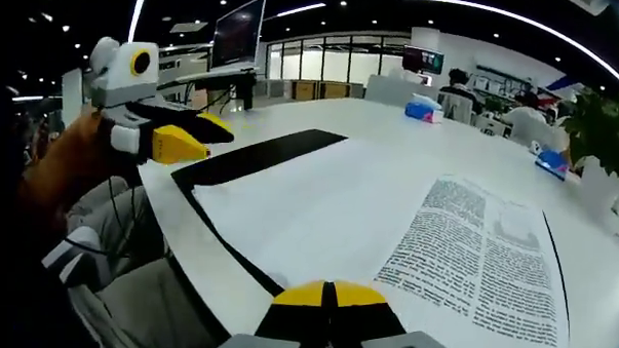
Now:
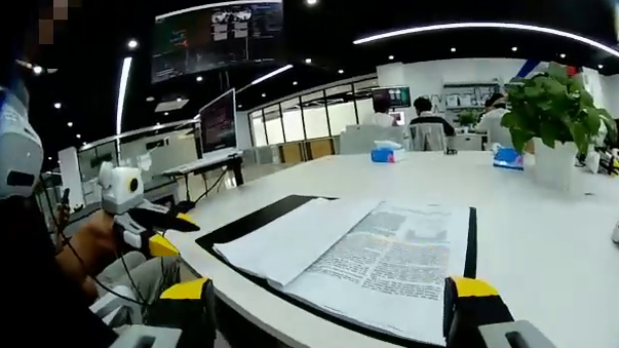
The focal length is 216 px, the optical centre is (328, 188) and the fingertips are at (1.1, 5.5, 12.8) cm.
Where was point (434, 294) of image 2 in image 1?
[555, 338]
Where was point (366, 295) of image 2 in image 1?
[487, 339]
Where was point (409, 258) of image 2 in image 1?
[513, 270]
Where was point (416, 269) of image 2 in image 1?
[527, 293]
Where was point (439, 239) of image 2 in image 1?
[532, 245]
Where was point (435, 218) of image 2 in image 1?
[515, 210]
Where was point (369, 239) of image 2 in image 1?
[454, 226]
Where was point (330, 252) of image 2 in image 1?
[407, 241]
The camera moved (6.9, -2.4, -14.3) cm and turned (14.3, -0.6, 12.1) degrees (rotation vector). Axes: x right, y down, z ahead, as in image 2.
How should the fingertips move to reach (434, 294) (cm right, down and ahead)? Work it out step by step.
In image 1: (555, 338)
Lens distortion: too large to triangulate
Depth by eye ~ 17.4 cm
Right of the camera ~ 10.3 cm
Down from the camera ~ 10.3 cm
Offset = (right, down, depth) - fingertips = (10.3, 10.3, 17.4) - (1.1, 5.5, 12.8) = (9.2, 4.8, 4.6) cm
Is that point where the fingertips would close? no
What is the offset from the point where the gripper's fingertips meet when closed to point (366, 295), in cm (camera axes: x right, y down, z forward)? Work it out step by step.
In image 1: (487, 339)
Lens distortion: too large to triangulate
Depth by eye ~ 19.5 cm
Right of the camera ~ 3.8 cm
Down from the camera ~ 10.6 cm
Offset = (right, down, depth) - fingertips = (3.8, 10.6, 19.5) - (1.1, 5.5, 12.8) = (2.7, 5.1, 6.7) cm
Is that point where the fingertips would close? no
